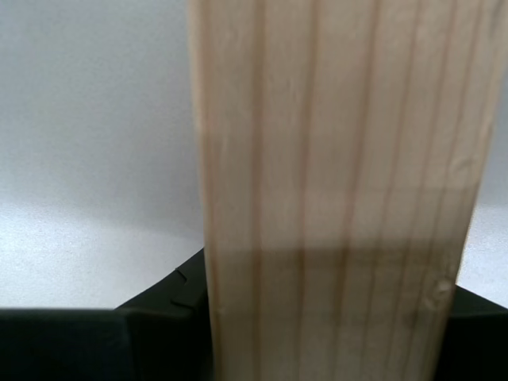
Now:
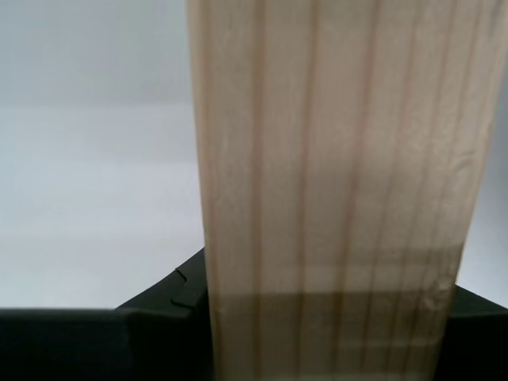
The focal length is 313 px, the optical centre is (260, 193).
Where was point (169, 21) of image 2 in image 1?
out of view
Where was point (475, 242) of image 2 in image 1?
out of view
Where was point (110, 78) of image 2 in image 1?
out of view
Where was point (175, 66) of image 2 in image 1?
out of view
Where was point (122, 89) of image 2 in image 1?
out of view
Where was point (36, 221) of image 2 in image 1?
out of view
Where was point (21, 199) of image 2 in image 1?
out of view
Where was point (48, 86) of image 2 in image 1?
out of view
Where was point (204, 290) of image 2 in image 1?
on the gripper
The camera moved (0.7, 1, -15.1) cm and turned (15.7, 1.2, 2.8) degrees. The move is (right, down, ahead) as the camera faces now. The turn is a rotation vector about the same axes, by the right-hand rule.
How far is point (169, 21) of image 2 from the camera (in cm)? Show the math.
Same point in image 1: out of view, so can't triangulate
Depth ≈ 24.5 cm
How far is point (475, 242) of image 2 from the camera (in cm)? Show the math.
Same point in image 1: out of view, so can't triangulate
Depth ≈ 25.6 cm
